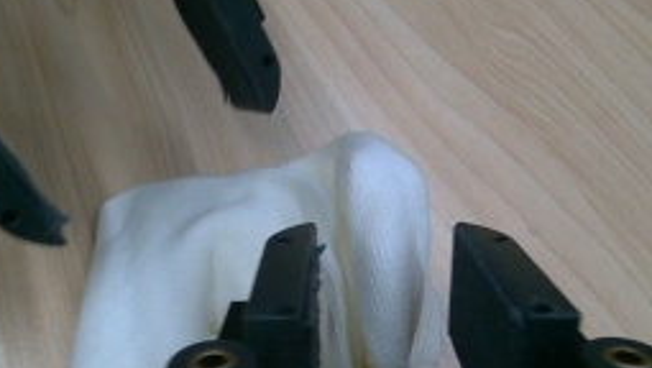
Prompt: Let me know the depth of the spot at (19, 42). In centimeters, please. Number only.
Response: 19

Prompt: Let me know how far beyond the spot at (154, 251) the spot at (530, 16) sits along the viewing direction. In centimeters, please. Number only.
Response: 10

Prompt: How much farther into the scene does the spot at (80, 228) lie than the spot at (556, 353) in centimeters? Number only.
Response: 8

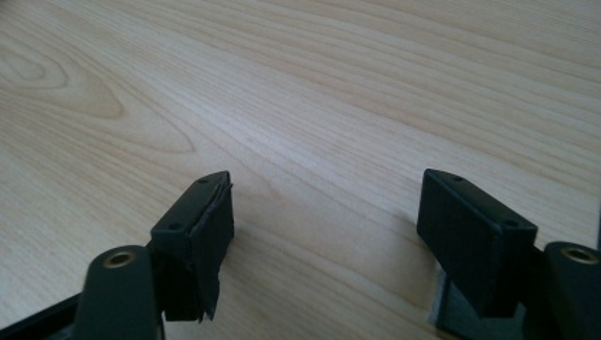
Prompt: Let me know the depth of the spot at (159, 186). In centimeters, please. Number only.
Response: 12

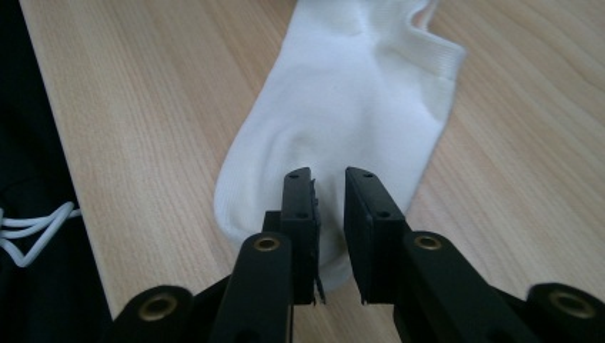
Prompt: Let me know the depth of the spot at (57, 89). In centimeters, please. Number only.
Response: 14

